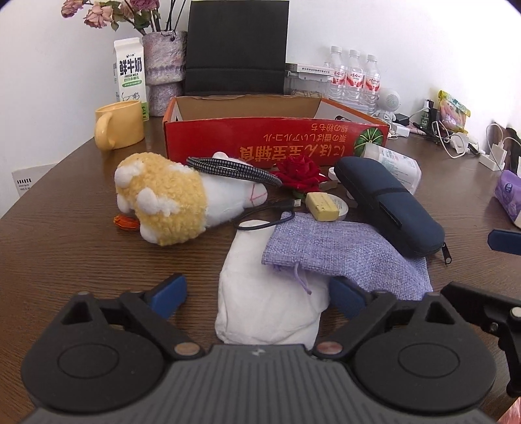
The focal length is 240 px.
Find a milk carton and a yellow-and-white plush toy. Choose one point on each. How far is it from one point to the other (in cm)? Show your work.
Milk carton: pixel (129, 67), depth ≈ 44.3 cm
Yellow-and-white plush toy: pixel (174, 201), depth ≈ 16.0 cm
Gap in the image plane ≈ 43.6 cm
Depth gap = 44.3 - 16.0 = 28.3 cm
Distance = √(gap in the image plane² + depth gap²) = √(43.6² + 28.3²) = 52.0 cm
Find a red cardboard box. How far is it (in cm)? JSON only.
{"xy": [261, 130], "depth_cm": 27.7}
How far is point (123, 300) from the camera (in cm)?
8.2
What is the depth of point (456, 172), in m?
0.411
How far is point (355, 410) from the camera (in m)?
0.036
